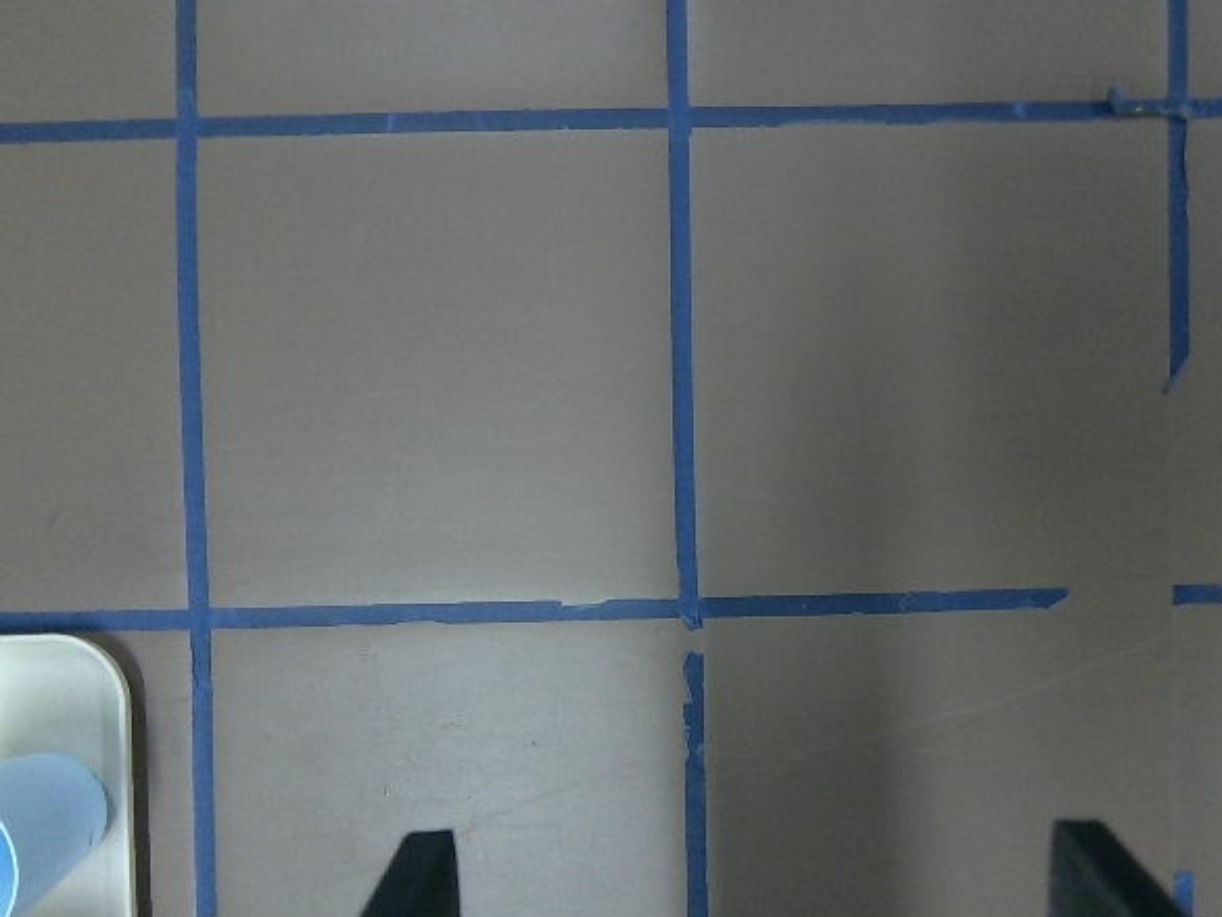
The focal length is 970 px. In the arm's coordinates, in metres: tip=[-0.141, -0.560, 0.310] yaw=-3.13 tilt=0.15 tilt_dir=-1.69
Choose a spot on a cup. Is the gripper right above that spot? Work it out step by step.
Cup: at (53, 798)
Spot straight below the gripper: (694, 640)
Offset right in the picture ~ -0.289 m
Offset up in the picture ~ -0.060 m
Picture right, in the arm's axes = (cos(yaw), sin(yaw)) = (cos(-3.13), sin(-3.13)) = (-1.000, -0.012)
Picture up, in the arm's axes = (-sin(yaw), cos(yaw)) = (0.012, -1.000)
Move = offset right * picture right + offset up * picture up = -0.289 * (-1.000, -0.012) + (-0.060) * (0.012, -1.000) = (0.288, 0.063) m
Goal = tip + move = (-0.141, -0.560) + (0.288, 0.063) = (0.147, -0.497) m
Length of the move = sqrt(0.288**2 + 0.063**2) = 0.295 m
Lined up (within 0.02 m)? 0.295 >= 0.02, so no
